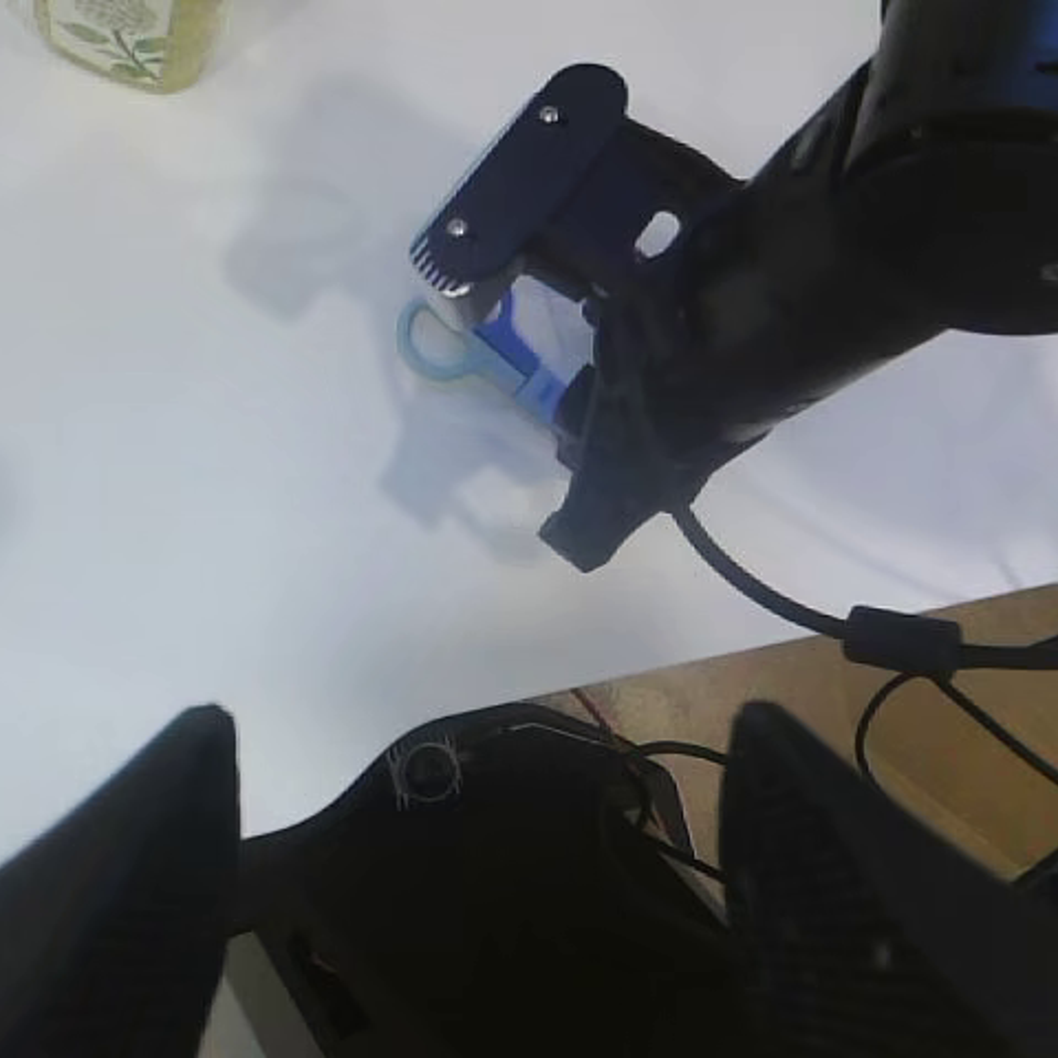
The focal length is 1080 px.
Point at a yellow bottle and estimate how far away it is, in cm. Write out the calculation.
Position in the image: (150, 45)
Edges: (51, 46), (210, 46)
Apparent size = 210 − 51 = 159 px
Real size ≈ 5.5 cm
Distance = focal length × real size ÷ apparent size = 1080 × 5.5 ÷ 159 = 37.4 cm
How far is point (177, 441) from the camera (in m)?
0.383
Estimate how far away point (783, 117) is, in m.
0.487
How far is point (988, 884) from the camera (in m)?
0.082
